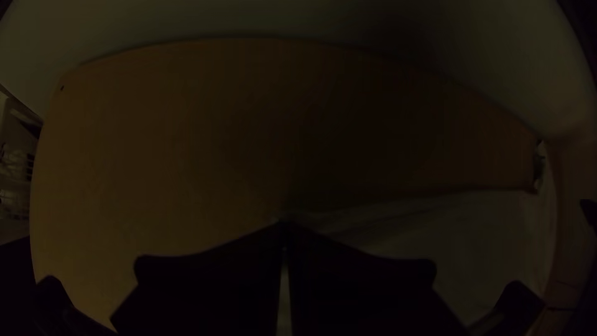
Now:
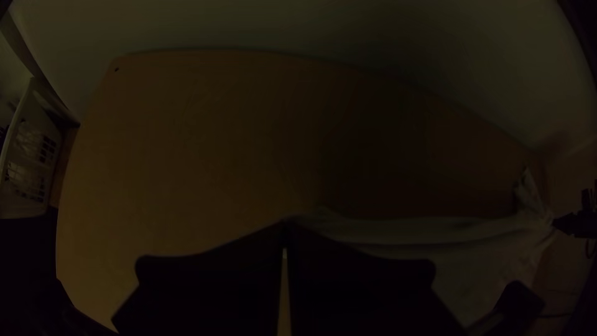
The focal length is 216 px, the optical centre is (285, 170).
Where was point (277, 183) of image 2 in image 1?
[231, 239]
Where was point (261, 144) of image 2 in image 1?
[207, 181]
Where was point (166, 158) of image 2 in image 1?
[103, 204]
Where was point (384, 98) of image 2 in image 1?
[393, 90]
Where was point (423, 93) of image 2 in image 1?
[443, 79]
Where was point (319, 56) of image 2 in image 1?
[298, 33]
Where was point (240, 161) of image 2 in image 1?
[181, 209]
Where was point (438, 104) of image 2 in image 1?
[460, 94]
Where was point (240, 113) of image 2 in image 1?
[178, 135]
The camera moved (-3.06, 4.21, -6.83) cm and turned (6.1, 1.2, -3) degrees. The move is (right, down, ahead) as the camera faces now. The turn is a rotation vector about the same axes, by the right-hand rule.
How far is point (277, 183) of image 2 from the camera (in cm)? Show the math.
In image 1: (231, 239)
Lens distortion: small
Without the rotation = (231, 239) rotated by (-6.1, -1.2, 3) degrees = (220, 263)
Shift in y = 263 − 183 = 80 px
Pixels from centre = 263 − 170 = 93 px
Depth = (focal length × move down − pixels from centre × move ahead) / shift = (216 × 4.21 − 93 × (-6.83)) / 80 = (909.36 − (-635.19)) / 80 = 1544.55 / 80 = 19.3 cm
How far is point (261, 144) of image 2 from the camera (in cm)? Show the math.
In image 1: (207, 181)
Lens distortion: small
Without the rotation = (207, 181) rotated by (-6.1, -1.2, 3) degrees = (200, 200)
Shift in x = 200 − 261 = -61 px
Pixels from centre = 200 − 285 = -85 px
Depth = (focal length × move right − pixels from centre × move ahead) / shift = (216 × (-3.06) − (-85) × (-6.83)) / (-61) = (-660.96 − 580.55) / (-61) = -1241.51 / (-61) = 20.4 cm
